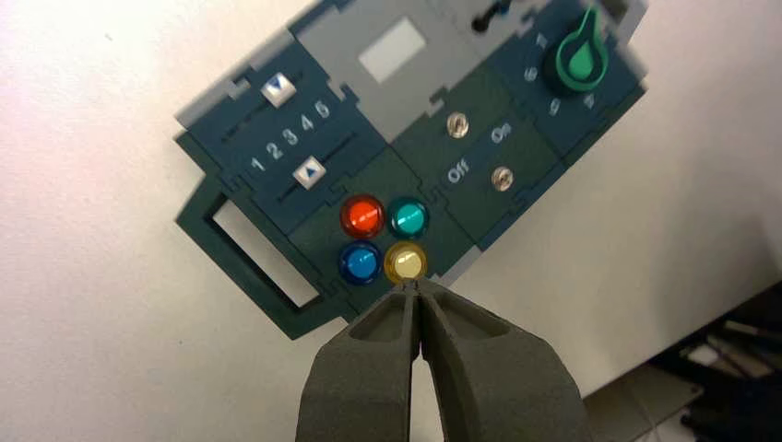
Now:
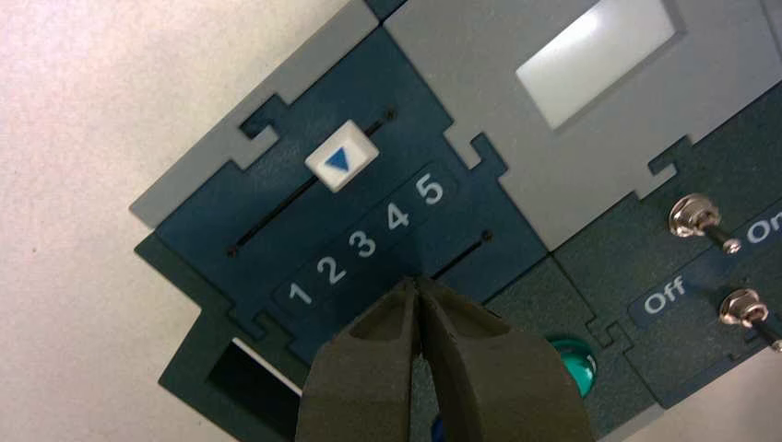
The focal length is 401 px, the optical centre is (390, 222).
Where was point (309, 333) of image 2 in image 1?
[262, 189]
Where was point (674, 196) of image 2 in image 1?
[447, 115]
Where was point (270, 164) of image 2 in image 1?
[245, 96]
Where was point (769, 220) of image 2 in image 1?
[501, 127]
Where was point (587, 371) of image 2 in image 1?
[418, 213]
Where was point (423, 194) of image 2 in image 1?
[319, 111]
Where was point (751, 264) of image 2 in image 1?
[500, 153]
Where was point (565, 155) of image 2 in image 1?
[387, 94]
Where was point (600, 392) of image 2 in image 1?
[437, 235]
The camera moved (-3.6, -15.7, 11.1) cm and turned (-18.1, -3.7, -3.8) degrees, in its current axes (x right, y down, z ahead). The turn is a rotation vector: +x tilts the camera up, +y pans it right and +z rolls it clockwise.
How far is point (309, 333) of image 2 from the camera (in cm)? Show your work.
Match in image 1: (262, 189)
Lens distortion: small
With the camera's turn undone = (262, 189) rotated by (18.1, 3.7, 3.8) degrees = (288, 47)
Shift in y = 47 - 333 = -286 px
Pixels from centre = 47 - 222 = -175 px
Depth = (focal length * move down - pixels from centre * move ahead) / shift = (401 * (-15.7) - (-175) * 11.1) / (-286) = (-6295.7 - (-1942.5)) / (-286) = -4353.2 / (-286) = 15.2 cm
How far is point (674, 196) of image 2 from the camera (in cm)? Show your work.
Match in image 1: (447, 115)
Lens distortion: small
With the camera's turn undone = (447, 115) rotated by (18.1, 3.7, 3.8) degrees = (498, -35)
Shift in y = -35 - 196 = -231 px
Pixels from centre = -35 - 222 = -257 px
Depth = (focal length * move down - pixels from centre * move ahead) / shift = (401 * (-15.7) - (-257) * 11.1) / (-231) = (-6295.7 - (-2852.7)) / (-231) = -3443 / (-231) = 14.9 cm
